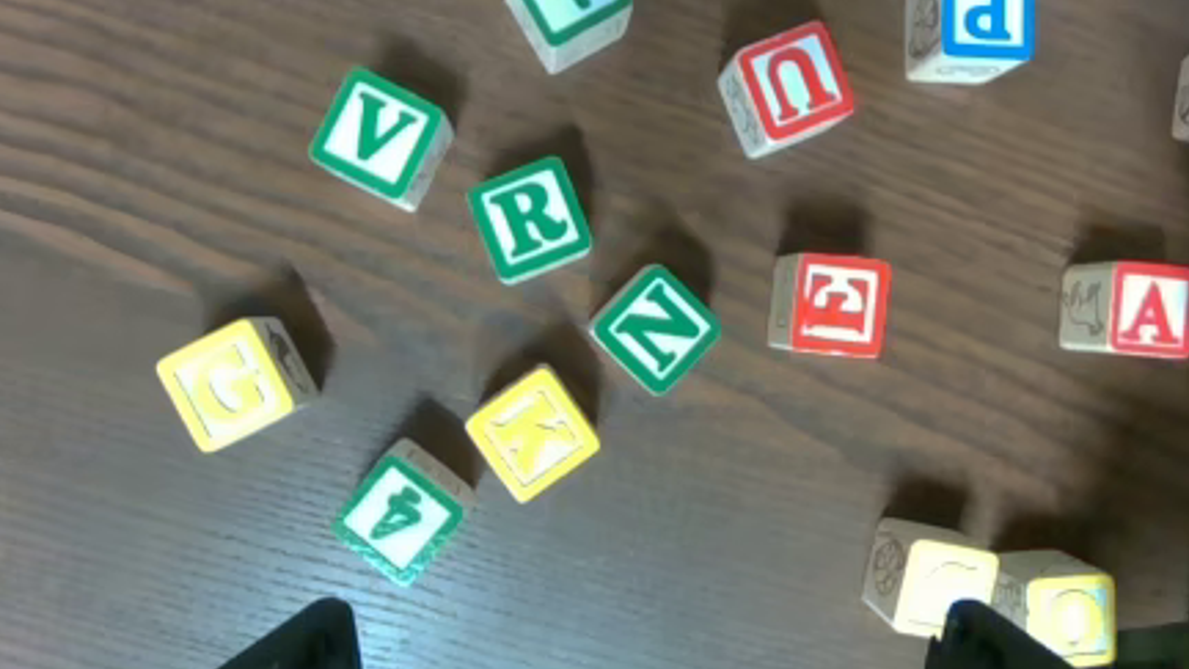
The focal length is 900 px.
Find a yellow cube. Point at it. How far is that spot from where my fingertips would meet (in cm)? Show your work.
Where the fingertips would meet: at (630, 653), depth: about 9.5 cm
Yellow cube: at (532, 433), depth: about 26.7 cm
Ahead = object depth - fingertip depth = 26.7 - 9.5 = 17.2 cm
Right of the fingertips: about -3.1 cm
Down from the fingertips: about -0.5 cm
Distance = sqrt(ahead^2 + right^2 + down^2) = sqrt(17.2^2 + (-3.1)^2 + (-0.5)^2) = 17.5 cm
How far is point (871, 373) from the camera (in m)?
0.308
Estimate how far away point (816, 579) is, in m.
0.309
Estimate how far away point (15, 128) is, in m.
0.279
